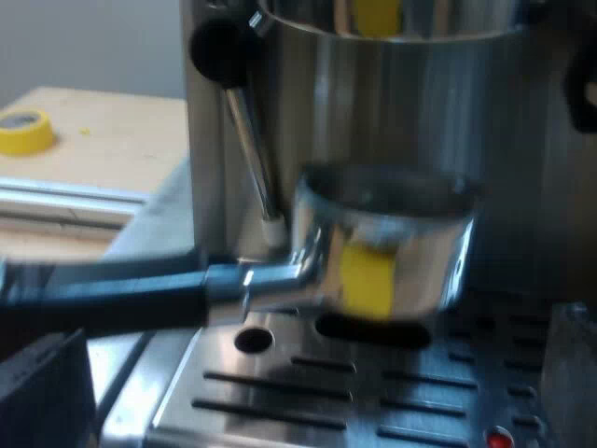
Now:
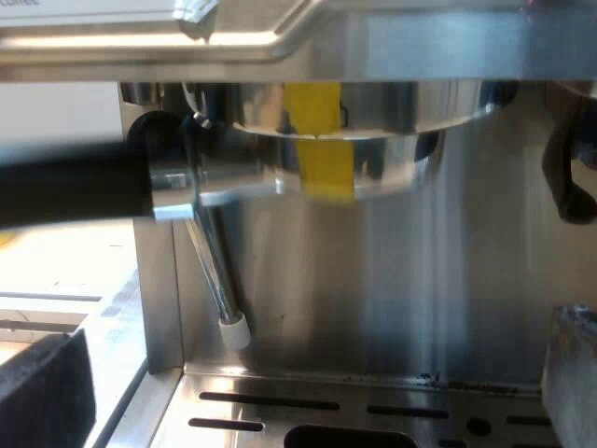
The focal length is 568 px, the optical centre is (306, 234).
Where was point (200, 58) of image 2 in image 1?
out of view
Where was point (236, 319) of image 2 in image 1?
[276, 218]
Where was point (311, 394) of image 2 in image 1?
hidden
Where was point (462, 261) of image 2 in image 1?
[484, 177]
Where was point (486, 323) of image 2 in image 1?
[500, 234]
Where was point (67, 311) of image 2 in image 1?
[113, 211]
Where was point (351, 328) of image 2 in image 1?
hidden
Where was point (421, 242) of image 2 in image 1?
[449, 157]
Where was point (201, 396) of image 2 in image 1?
hidden
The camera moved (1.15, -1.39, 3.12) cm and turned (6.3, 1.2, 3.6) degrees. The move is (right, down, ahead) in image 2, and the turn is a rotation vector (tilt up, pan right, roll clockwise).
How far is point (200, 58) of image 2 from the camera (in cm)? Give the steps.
Match in image 1: out of view, so can't triangulate
Depth by eye ≈ 11.3 cm
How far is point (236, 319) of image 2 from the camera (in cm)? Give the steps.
Match in image 1: (276, 218)
Lens distortion: small
With the camera's turn undone = (276, 218) rotated by (-6.3, -1.2, -3.6) degrees = (265, 283)
Parallax in y = 283 − 319 = -36 px
Pixels from centre = 283 − 234 = 49 px
Depth = (focal length × move down − pixels from centre × move ahead) ÷ parallax = (568 × (-1.39) − 49 × 3.12) ÷ (-36) = (-789.52 − 152.88) ÷ (-36) = -942.4 ÷ (-36) = 26.2 cm
